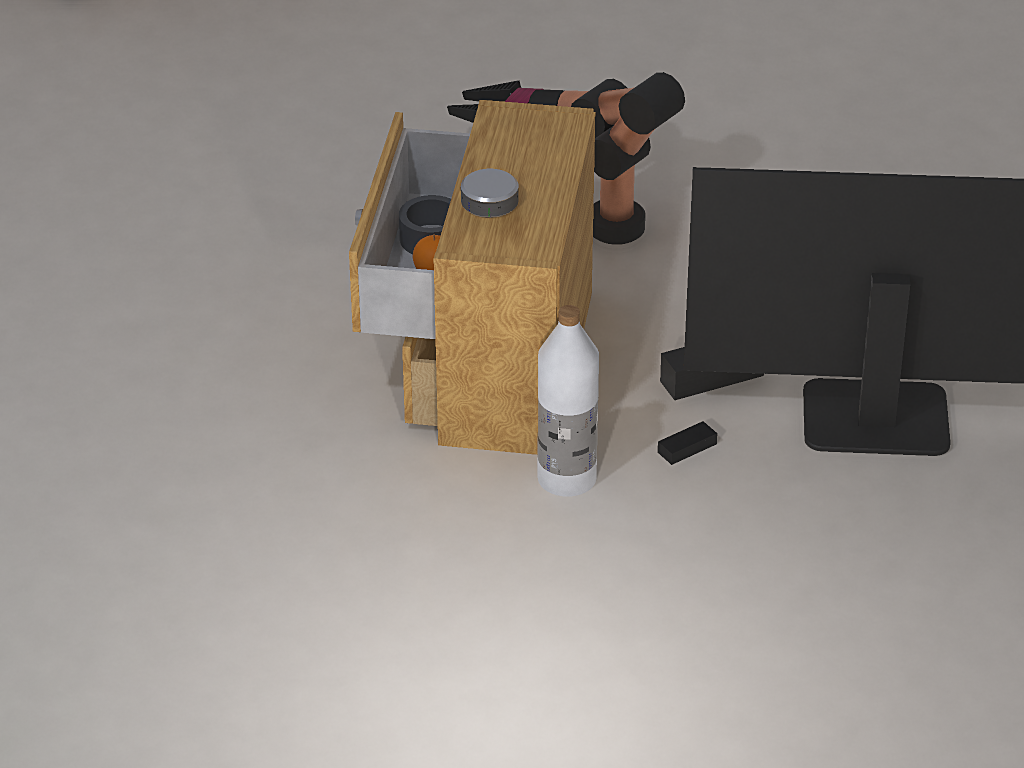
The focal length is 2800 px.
**Question:** The block seen at (687, 442) is how far from the camera? Use m. Just the number.
**Answer:** 4.22

**Question:** Estimate the distance from the camera to the can seen at (489, 193). Use m. Just the number.
**Answer:** 4.10

**Question:** Guess how far the bottle seen at (568, 408) is from the lens. Use m. Just the number.
**Answer:** 4.05

**Question:** Estimate depth: the monitor seen at (858, 294). Use m. Just the number.
**Answer:** 4.15

